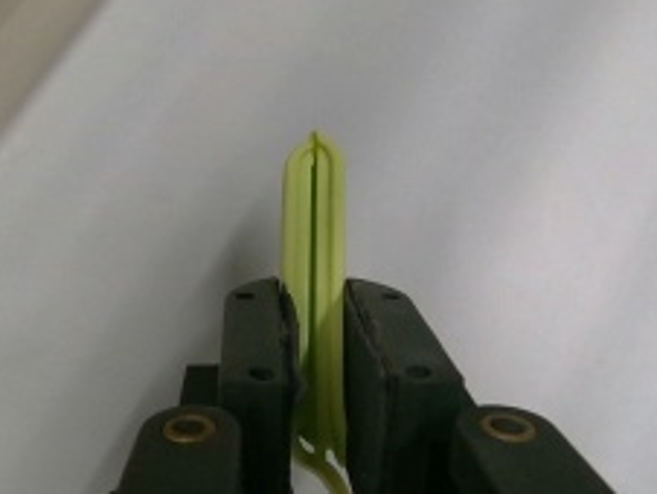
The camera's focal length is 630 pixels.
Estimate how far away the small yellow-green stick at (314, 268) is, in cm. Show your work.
Actual size ≈ 5.1 cm
Edges: (311, 135), (320, 480)
Size in the image = √((320 - 311)² + (480 - 135)²) = 345 px
Distance from the camera = focal length · actual size / size in the image = 630 · 5.1 / 345 = 9.3 cm
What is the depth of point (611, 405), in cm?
13.2
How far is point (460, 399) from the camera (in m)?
0.079
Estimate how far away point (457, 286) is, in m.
0.141
